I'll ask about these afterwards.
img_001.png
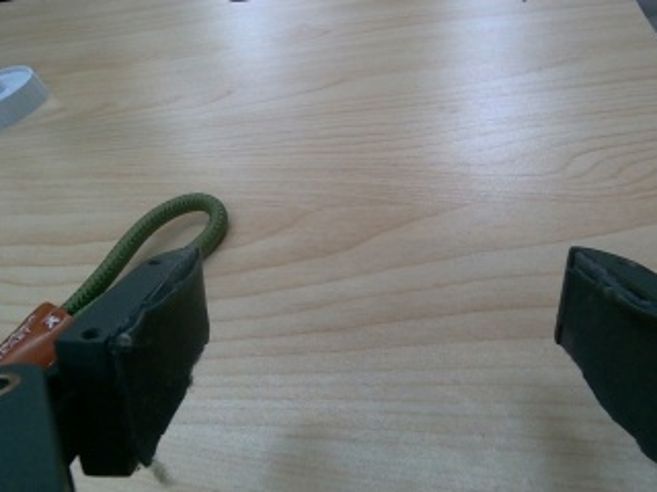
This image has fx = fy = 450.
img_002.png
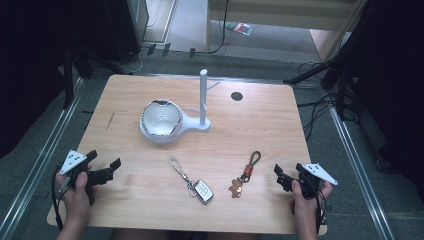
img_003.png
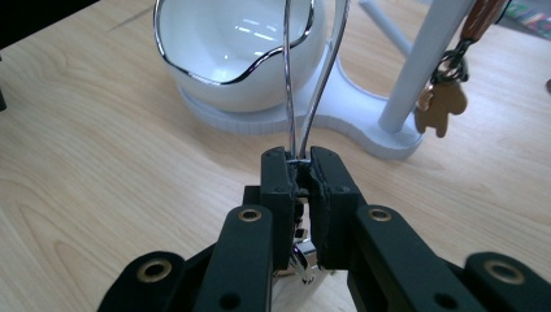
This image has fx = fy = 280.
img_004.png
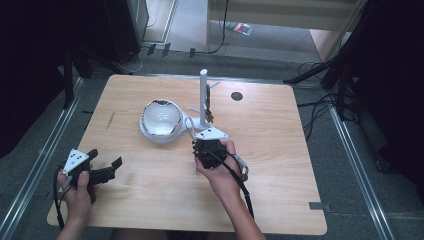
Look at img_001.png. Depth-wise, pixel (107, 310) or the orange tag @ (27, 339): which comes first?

pixel (107, 310)

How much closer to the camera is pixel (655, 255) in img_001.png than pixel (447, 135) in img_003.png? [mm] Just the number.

124

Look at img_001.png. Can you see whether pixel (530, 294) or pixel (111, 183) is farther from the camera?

pixel (111, 183)

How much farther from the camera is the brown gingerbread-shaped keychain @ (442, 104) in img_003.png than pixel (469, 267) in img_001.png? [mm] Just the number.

61

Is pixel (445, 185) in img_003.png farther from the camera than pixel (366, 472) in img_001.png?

yes

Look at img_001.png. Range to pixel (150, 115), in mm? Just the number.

254

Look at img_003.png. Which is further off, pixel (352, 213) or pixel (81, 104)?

pixel (81, 104)

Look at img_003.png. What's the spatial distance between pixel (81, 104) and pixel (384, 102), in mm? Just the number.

293

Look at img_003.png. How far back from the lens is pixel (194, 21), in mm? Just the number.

257

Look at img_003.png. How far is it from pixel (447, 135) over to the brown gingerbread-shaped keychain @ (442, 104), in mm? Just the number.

65

